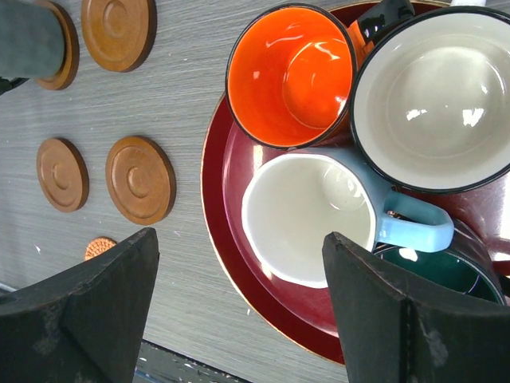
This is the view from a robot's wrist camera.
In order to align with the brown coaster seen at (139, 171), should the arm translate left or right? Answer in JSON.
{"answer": "left"}
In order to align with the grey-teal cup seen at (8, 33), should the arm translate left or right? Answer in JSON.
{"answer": "left"}
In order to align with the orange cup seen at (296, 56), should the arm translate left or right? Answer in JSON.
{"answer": "right"}
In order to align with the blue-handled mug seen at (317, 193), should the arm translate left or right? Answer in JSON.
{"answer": "right"}
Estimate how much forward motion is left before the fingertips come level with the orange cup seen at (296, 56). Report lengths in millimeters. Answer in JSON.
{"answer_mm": 187}
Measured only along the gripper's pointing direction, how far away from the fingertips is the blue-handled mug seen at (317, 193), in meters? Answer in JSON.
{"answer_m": 0.093}
